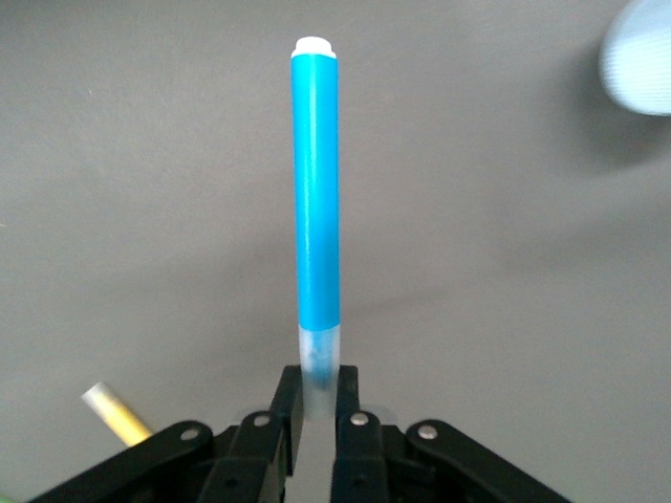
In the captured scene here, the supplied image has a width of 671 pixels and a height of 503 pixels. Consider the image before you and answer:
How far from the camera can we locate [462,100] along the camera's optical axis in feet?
0.970

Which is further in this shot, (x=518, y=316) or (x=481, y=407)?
(x=481, y=407)

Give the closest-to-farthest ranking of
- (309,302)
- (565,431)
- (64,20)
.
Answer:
(309,302)
(64,20)
(565,431)

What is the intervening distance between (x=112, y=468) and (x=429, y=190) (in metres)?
0.277

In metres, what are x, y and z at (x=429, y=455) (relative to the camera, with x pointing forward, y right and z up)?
(0.102, 0.023, -0.051)

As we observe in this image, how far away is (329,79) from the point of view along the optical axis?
119 millimetres

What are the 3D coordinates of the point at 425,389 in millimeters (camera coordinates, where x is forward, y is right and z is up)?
(383, 82, -129)

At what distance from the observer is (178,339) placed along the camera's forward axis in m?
0.400

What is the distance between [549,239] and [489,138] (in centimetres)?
9.5

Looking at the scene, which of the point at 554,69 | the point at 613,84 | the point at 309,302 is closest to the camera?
the point at 309,302

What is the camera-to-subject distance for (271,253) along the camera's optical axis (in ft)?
1.168

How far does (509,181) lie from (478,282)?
0.283ft

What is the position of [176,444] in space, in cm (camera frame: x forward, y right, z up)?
(10.6, -4.2, -5.0)

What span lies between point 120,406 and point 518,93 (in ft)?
1.599

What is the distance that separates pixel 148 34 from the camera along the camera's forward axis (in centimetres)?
30.8

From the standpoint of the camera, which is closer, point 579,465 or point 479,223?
point 479,223

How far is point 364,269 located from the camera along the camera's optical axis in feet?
1.149

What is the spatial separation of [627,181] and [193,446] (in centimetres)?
33.6

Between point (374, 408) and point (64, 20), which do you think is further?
point (374, 408)

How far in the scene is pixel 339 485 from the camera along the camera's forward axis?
0.085 m

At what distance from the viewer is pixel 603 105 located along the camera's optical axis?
0.934ft

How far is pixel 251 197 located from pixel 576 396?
0.341 m

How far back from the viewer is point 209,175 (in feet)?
1.115
